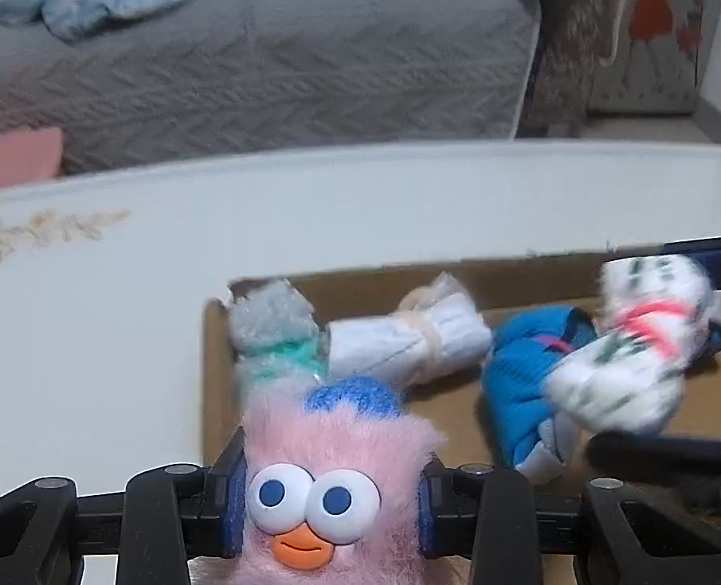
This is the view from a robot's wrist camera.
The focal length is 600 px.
which is nearer, the surface at <372, 68> or the surface at <562, 385> -> The surface at <562, 385> is closer.
Is the separation between the surface at <388, 556> and the camera under 3.5 inches? -> Nope
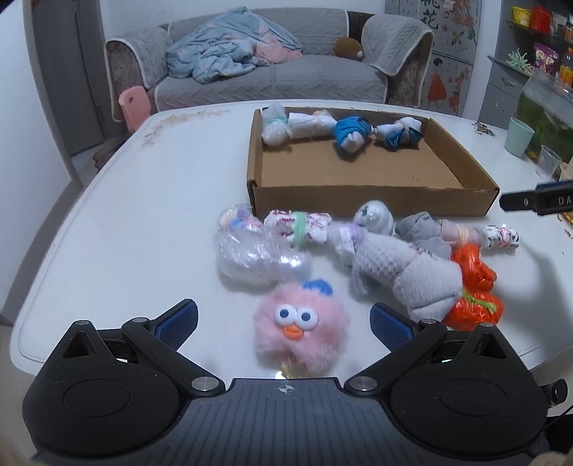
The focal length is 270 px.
which is nearer, the surface at <242, 21> or the surface at <324, 268> -> The surface at <324, 268> is closer.
Is the separation between the surface at <106, 318> and the camera under 20 inches? -> Yep
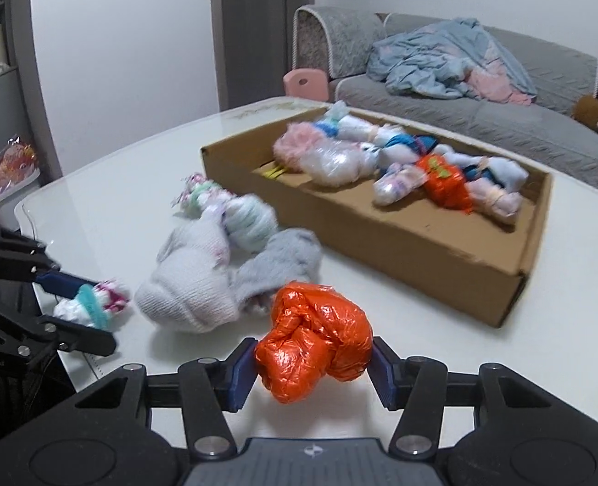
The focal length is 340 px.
which is nearer, the surface at <131, 133> or the surface at <480, 156> -> The surface at <480, 156> is closer.
Is the separation between the surface at <256, 109> and the camera under 10 inches? -> Nope
